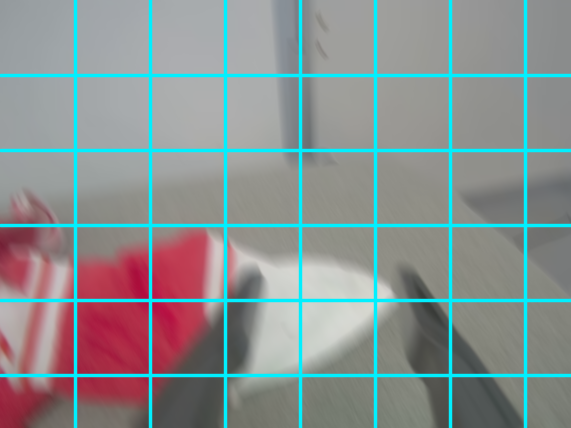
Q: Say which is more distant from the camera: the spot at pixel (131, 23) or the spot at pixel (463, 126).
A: spot at pixel (463, 126)
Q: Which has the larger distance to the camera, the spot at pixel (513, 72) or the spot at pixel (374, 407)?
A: spot at pixel (513, 72)
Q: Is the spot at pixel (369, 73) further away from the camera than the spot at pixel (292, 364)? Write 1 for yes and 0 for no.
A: 1
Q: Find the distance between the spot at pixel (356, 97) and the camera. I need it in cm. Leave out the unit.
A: 55.3
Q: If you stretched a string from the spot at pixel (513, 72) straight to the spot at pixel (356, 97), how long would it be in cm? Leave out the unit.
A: 32.8
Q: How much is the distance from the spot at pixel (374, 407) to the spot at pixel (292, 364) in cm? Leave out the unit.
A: 5.0
